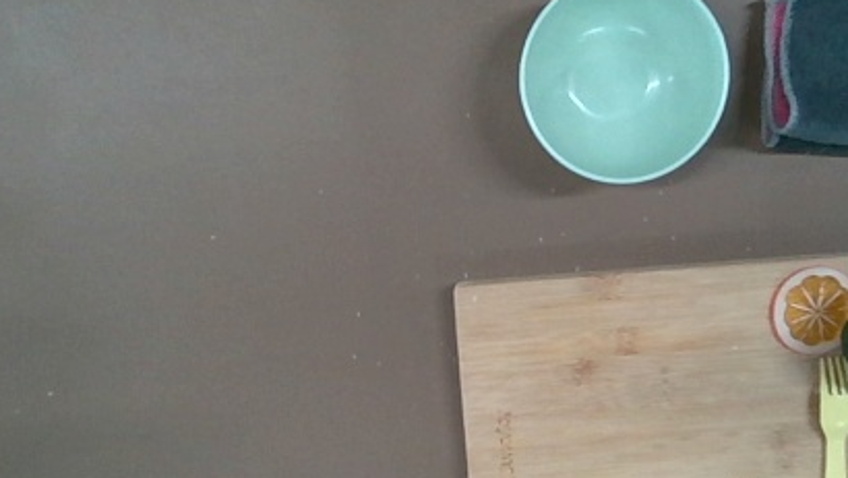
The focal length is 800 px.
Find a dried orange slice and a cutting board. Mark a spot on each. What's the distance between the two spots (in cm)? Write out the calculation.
Dried orange slice: pixel (813, 305), depth ≈ 51.3 cm
Cutting board: pixel (638, 404), depth ≈ 53.0 cm
Offset in the image plane ≈ 12.9 cm
Depth offset = 53.0 − 51.3 = 1.7 cm
Total distance = √(offset in the image plane² + depth offset²) = √(12.9² + 1.7²) = 13.0 cm
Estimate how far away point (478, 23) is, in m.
0.500
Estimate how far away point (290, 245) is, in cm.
52.3
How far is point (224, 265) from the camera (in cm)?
52.5
